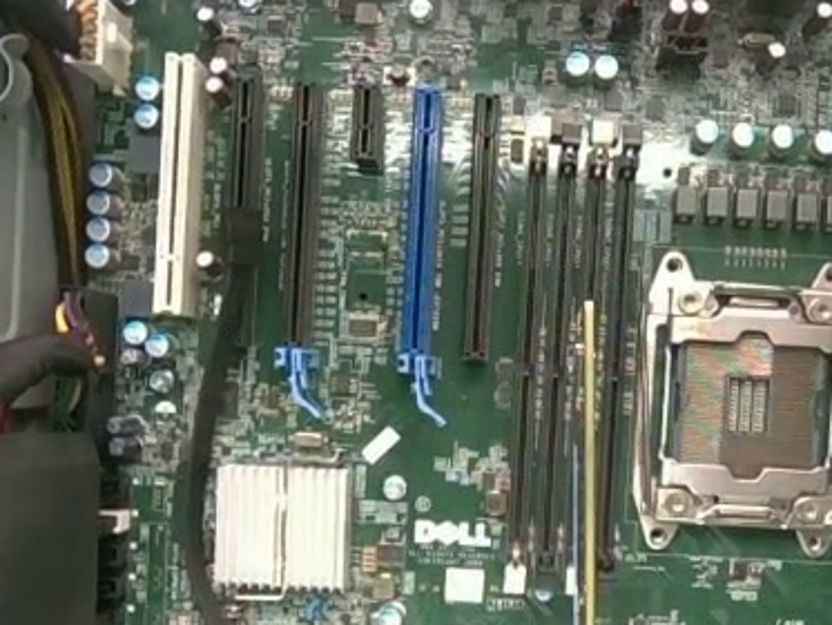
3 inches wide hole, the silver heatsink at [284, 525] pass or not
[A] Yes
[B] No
[A] Yes
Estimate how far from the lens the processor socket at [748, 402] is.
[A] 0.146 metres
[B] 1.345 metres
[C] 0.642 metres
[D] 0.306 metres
[D] 0.306 metres
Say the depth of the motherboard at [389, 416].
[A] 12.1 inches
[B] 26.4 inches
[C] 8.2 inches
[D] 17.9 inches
[A] 12.1 inches
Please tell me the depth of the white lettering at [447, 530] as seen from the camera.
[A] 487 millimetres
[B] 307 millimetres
[B] 307 millimetres
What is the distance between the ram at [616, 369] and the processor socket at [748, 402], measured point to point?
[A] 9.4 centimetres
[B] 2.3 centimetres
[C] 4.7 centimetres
[C] 4.7 centimetres
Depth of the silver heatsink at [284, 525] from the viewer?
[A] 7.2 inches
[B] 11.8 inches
[B] 11.8 inches
